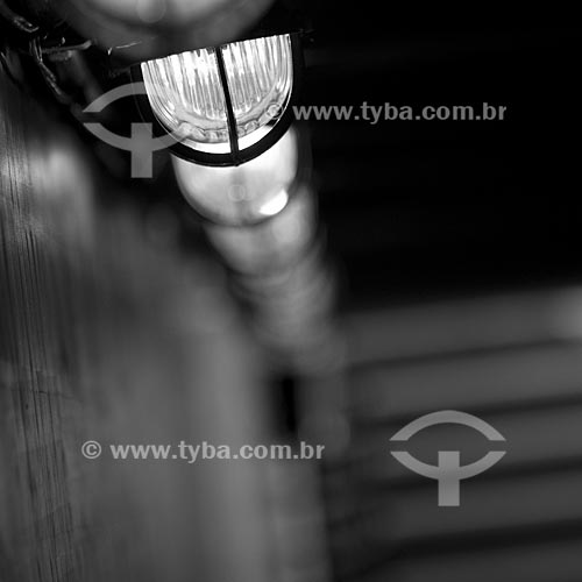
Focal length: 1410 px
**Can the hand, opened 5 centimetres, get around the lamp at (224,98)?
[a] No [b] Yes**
a

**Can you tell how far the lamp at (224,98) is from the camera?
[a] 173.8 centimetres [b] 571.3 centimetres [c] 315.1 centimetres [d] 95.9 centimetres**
d

